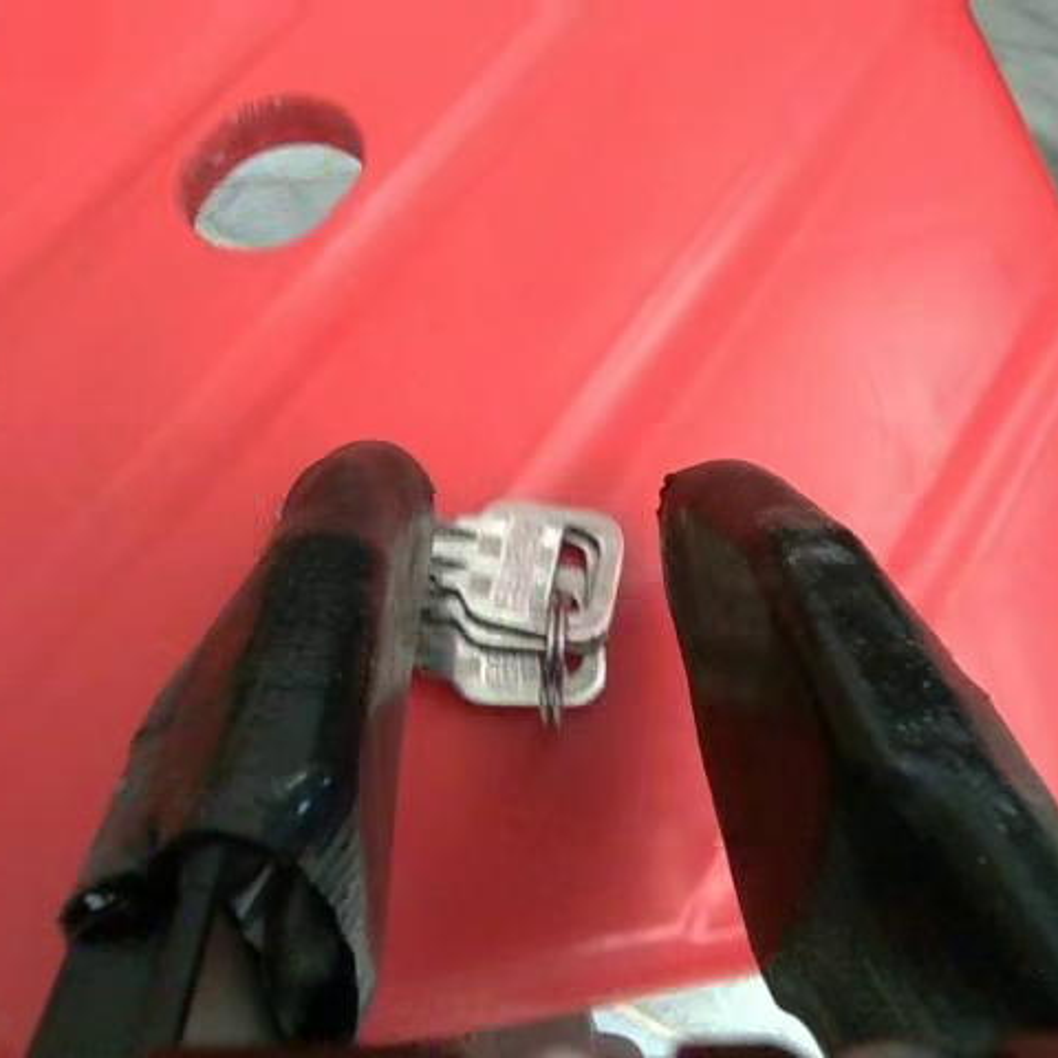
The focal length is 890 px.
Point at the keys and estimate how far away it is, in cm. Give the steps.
Position in the image: (527, 600)
Edges: (506, 705), (535, 502)
Apparent size = √((535 − 506)² + (705 − 502)²) = 205 px
Actual size ≈ 2.4 cm
Depth = focal length × actual size ÷ apparent size = 890 × 2.4 ÷ 205 = 10.4 cm
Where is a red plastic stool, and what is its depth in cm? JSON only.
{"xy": [721, 263], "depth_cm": 12.9}
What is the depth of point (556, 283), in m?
0.13
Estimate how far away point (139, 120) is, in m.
0.14
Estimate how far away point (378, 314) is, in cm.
12.7
